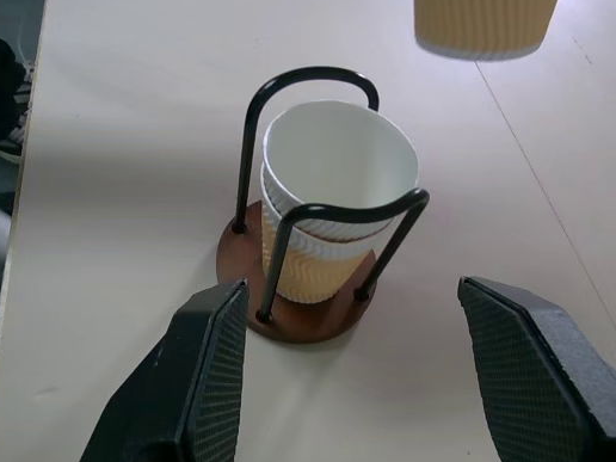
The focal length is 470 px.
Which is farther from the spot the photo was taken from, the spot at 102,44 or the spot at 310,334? spot at 102,44
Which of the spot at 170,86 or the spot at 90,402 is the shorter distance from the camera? spot at 90,402
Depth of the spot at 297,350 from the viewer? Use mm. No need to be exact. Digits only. 285
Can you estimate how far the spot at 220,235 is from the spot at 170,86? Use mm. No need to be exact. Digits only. 142
